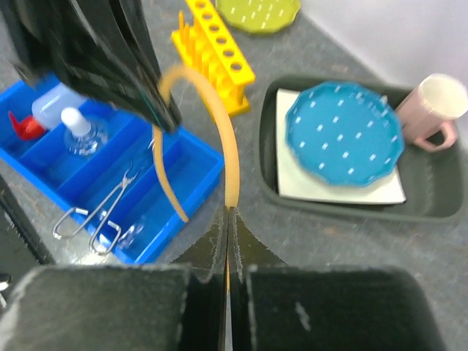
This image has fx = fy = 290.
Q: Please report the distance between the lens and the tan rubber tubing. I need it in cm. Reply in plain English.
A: It's 18 centimeters away.
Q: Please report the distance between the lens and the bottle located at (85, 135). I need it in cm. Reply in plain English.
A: It's 44 centimeters away.
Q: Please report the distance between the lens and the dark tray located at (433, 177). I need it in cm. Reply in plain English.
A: It's 52 centimeters away.
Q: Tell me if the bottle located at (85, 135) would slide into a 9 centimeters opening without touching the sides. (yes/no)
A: Yes
